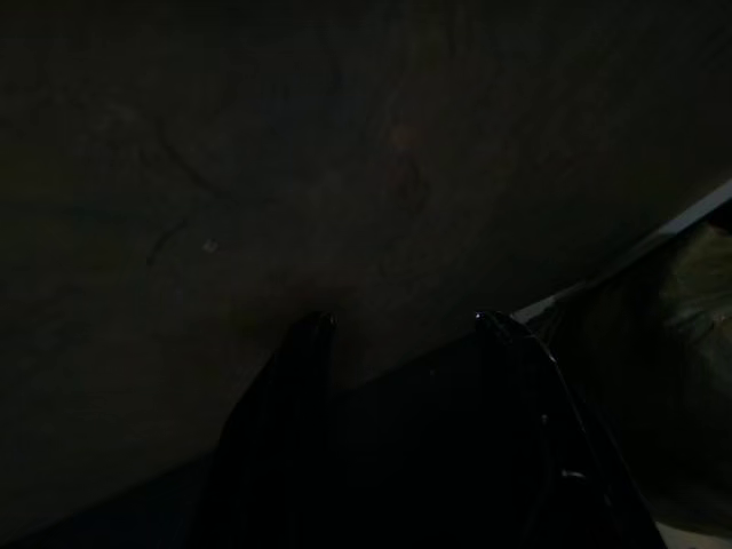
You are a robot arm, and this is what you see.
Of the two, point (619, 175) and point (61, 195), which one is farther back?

Of the two, point (619, 175) and point (61, 195), the farther is point (619, 175).

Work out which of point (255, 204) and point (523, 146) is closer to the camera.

Between point (255, 204) and point (523, 146), the one closer to the camera is point (255, 204).

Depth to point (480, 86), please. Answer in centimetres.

In this image, the depth of point (480, 86) is roughly 21.7 centimeters.

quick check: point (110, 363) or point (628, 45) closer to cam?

In the depth comparison of point (110, 363) and point (628, 45), the closer one is point (628, 45).

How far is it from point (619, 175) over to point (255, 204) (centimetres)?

The actual distance between point (619, 175) and point (255, 204) is close to 35.9 centimeters.

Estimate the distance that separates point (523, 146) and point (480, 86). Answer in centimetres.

distance from point (523, 146) to point (480, 86) is roughly 8.4 centimeters

